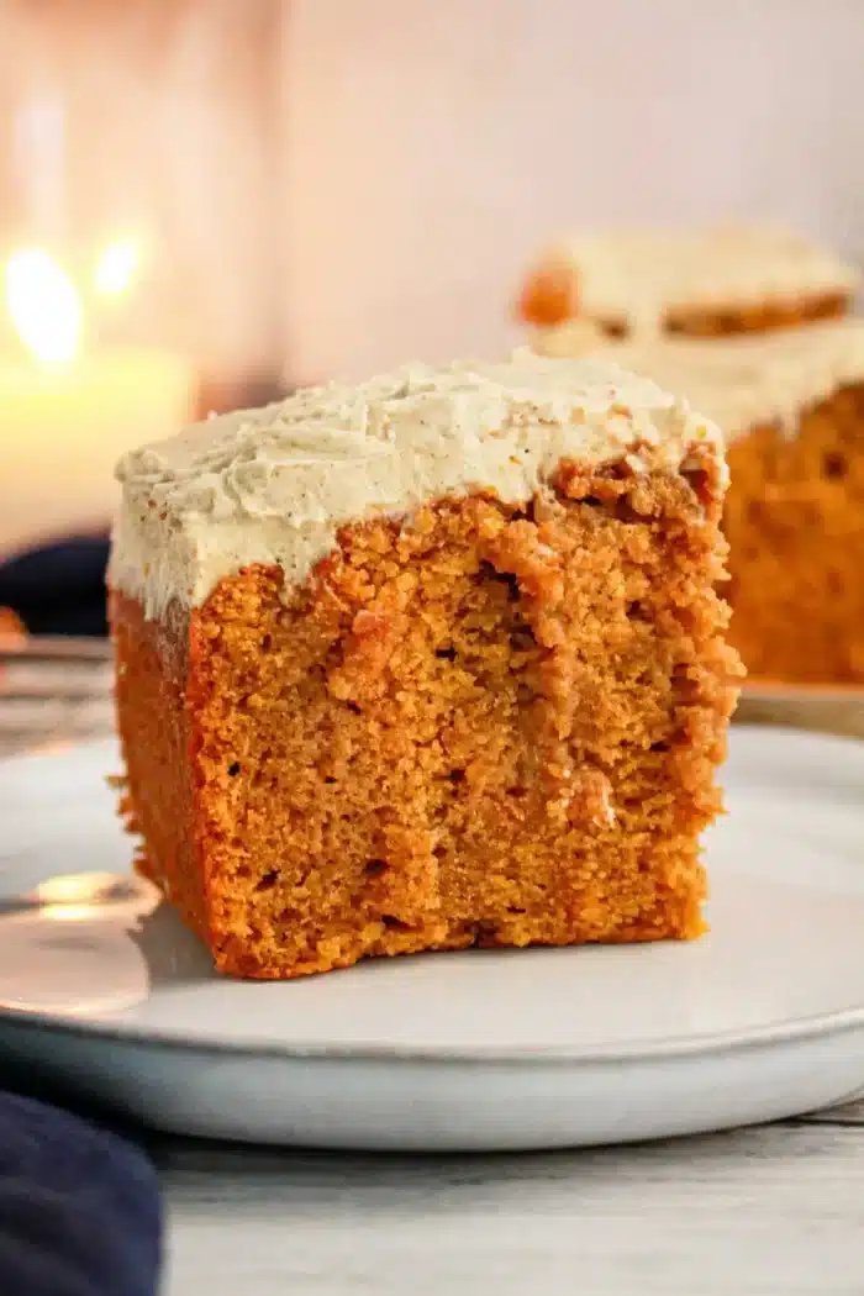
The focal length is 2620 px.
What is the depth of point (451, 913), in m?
0.30
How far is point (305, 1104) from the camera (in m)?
0.25
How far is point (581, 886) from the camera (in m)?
0.30
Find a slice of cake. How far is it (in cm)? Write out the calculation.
Pixel: (426, 667)
Opposite edges: (131, 817), (722, 500)
Size in pixels = sqrt((722 - 131)**2 + (817 - 500)**2) = 671 px
Real size ~ 7.5 cm
Depth = focal length * real size / size in pixels = 2620 * 7.5 / 671 = 29.3 cm
